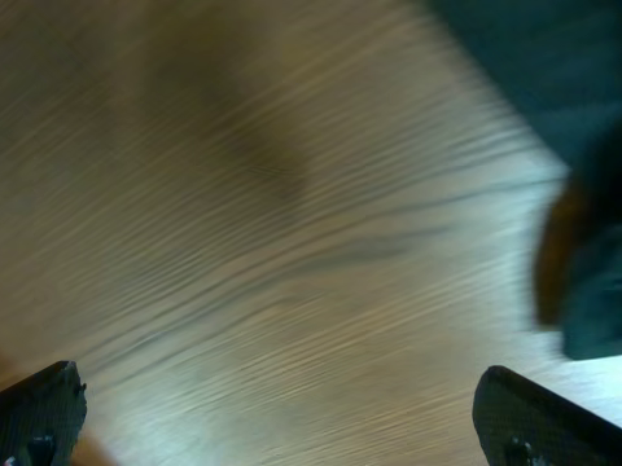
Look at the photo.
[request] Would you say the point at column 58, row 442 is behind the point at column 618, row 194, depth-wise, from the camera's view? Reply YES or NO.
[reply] NO
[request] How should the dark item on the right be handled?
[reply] Gently, approaching it slowly.
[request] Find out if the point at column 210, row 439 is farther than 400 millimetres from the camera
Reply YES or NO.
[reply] NO
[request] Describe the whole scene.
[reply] A blurry view looks down on a brown wood-grain surface with streaks running diagonally across it. Dark, bluish-green material lies along the right side, with a brownish patch beside it. Black gripper tips show at the two bottom corners.
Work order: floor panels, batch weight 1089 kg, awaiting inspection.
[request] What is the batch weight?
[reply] The batch weight is 1089 kg.
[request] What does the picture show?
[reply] A blurry close view of a wood-grain surface with something dark at the right and black gripper tips in the bottom corners.
